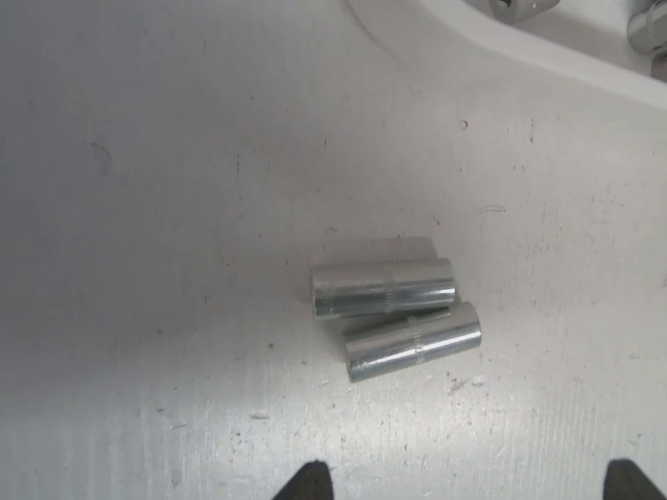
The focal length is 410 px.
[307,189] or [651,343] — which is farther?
[651,343]

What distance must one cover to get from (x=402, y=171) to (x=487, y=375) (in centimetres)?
8.5

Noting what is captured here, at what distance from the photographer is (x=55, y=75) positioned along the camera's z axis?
0.136m

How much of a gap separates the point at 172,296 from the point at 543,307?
0.449 ft

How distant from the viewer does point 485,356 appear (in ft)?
0.521

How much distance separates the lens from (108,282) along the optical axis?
143mm

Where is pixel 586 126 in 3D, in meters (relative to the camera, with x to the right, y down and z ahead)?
(0.107, -0.049, 0.152)

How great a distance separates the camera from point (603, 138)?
154 mm

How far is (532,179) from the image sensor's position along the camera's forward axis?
0.153 metres

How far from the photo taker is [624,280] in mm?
163

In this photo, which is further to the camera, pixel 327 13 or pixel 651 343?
pixel 651 343

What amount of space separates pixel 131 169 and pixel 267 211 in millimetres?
39

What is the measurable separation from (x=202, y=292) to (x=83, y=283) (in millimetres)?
31

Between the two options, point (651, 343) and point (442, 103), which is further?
point (651, 343)

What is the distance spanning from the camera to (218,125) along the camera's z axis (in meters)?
0.140

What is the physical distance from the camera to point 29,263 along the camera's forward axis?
0.141 meters

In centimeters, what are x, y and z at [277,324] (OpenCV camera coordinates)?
(-1.6, 2.4, 14.9)

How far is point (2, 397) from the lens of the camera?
14.4 centimetres

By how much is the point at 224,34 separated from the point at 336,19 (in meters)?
0.035

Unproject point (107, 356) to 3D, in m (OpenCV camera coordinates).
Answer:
(-0.063, 0.029, 0.145)

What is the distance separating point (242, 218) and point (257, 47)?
0.167 ft
